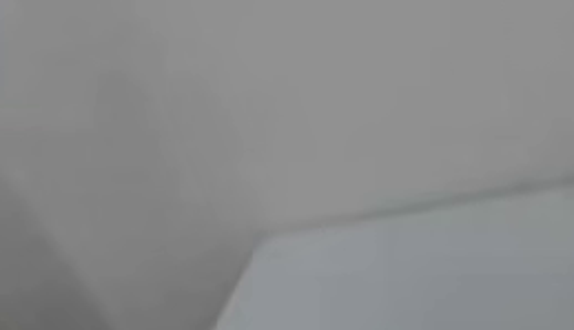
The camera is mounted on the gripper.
Prompt: Could you estimate how far the point at (80, 240) is from the camera?
Response: Roughly 32.4 in

Prompt: Is it the case that the point at (510, 138) lies farther from the camera than the point at (136, 253)? (yes/no)
Response: No

Prompt: What is the distance between the point at (80, 240) and the point at (222, 227), measured point to point?
Response: Roughly 6.1 in

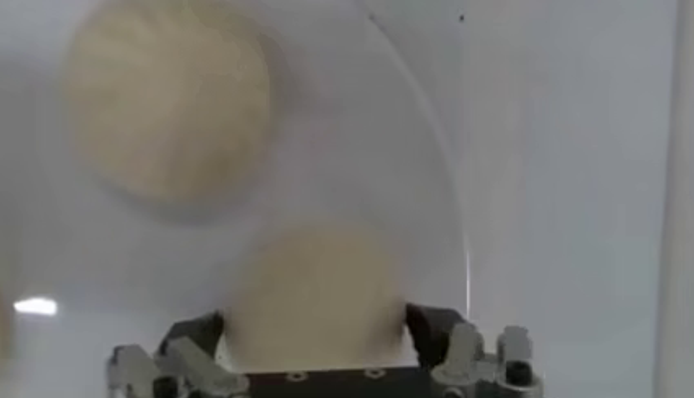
Prompt: Could you estimate how far the point at (338, 150) is from the camera?
Response: Roughly 9.6 in

Prompt: Is it the case that the point at (663, 84) lies farther from the camera than the point at (348, 80)? (yes/no)
Response: Yes

Prompt: What is the distance between the point at (657, 30) and the point at (348, 80), measured point to point?
Response: Roughly 8.3 in

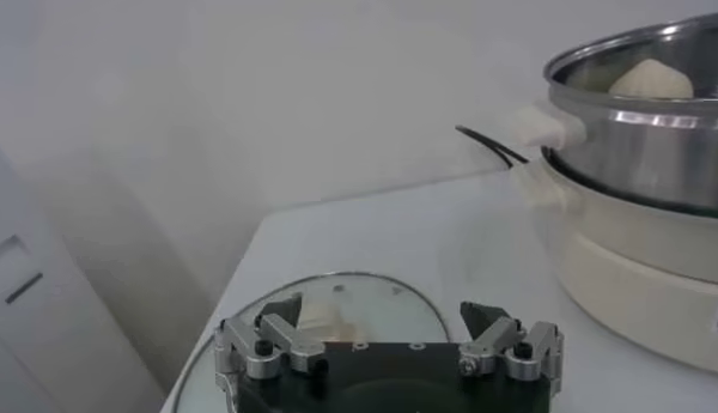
Prompt: Could you estimate how far the point at (79, 161) is from the camera?
Response: Roughly 28.2 in

Prompt: Is it the case that the point at (698, 36) lies farther from the camera than the point at (716, 372)? (yes/no)
Response: Yes

Prompt: What is the distance between the point at (698, 36) and the point at (358, 79), measured point to point?
Response: Roughly 16.8 in

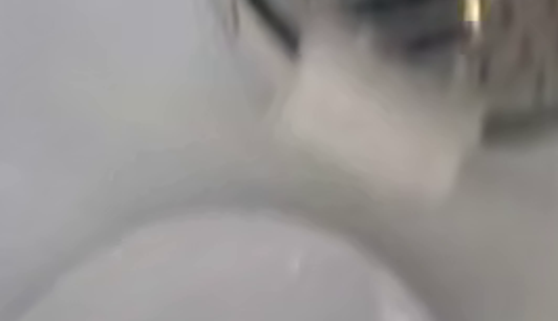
Prompt: Could you estimate how far the point at (546, 275) is from the camera?
Response: Roughly 19.9 in

Prompt: Is it the case that the point at (246, 110) lies farther from the camera than the point at (420, 89)? (yes/no)
Response: Yes

Prompt: What is the distance between the point at (303, 250) and the point at (546, 275), measured point to point?
Response: Roughly 7.6 in

